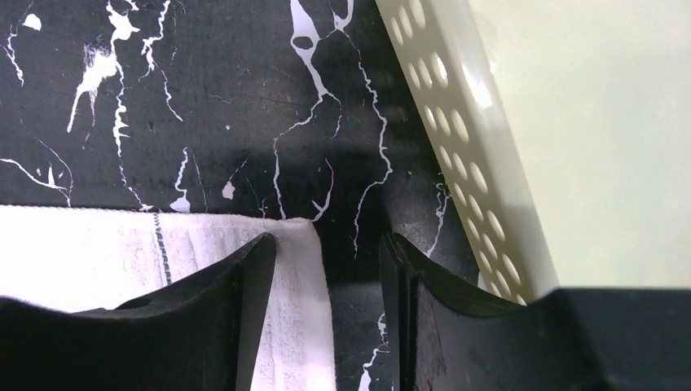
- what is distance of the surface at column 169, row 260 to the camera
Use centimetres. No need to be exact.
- 15 centimetres
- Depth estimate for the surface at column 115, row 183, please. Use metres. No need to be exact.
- 0.14 metres
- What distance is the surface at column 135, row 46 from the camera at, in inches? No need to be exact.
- 5 inches
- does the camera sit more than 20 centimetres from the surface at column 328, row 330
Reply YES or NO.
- NO
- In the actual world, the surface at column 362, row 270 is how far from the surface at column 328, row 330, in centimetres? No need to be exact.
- 3 centimetres
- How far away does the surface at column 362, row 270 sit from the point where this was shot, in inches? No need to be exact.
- 6 inches
